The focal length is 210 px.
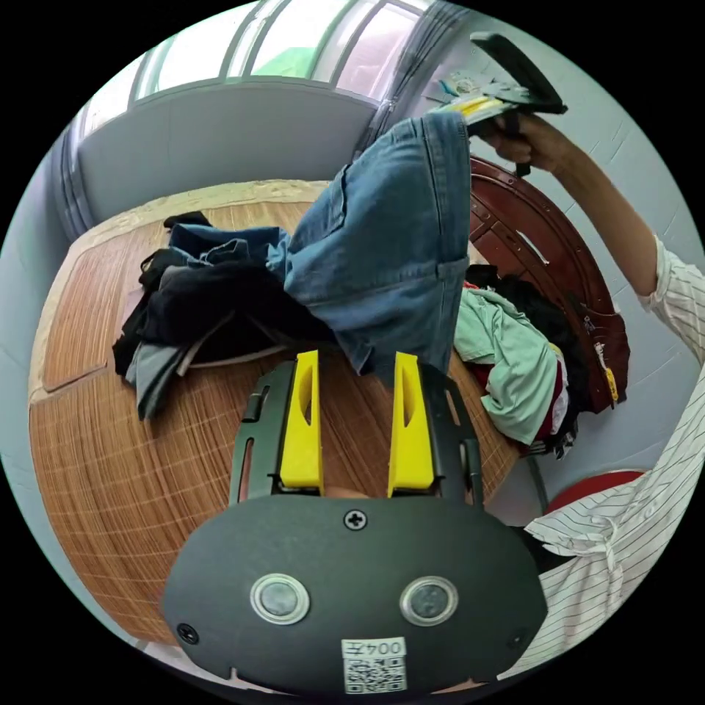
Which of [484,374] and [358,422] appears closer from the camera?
[358,422]

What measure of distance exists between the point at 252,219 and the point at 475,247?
1.990m

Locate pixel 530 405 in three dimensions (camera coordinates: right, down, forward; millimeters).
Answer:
(889, 234, 803)

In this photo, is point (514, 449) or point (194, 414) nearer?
point (194, 414)

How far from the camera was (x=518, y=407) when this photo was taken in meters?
0.813

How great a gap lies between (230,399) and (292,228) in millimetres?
1010

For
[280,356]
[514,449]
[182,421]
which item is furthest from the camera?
[514,449]

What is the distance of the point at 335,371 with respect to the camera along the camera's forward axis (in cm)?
73.3

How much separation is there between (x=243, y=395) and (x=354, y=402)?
369mm

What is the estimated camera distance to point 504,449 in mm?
871

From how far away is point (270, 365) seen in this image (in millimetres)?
652

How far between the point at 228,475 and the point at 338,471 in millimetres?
330

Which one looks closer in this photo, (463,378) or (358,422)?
(358,422)

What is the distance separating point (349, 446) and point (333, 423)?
3.72 inches

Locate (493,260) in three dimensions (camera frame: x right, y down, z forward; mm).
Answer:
(1326, -947, 1584)

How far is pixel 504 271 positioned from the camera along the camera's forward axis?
152.1cm

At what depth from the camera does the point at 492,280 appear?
128.0 cm

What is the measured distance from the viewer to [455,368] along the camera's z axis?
3.237 feet

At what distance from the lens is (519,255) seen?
138.0 centimetres

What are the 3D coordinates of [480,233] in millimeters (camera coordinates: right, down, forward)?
(1257, -1250, 1612)

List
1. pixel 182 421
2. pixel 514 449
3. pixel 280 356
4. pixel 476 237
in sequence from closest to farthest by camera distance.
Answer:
pixel 182 421 < pixel 280 356 < pixel 514 449 < pixel 476 237

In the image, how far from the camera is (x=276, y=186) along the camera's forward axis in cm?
127.2

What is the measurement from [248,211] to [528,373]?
1819 mm
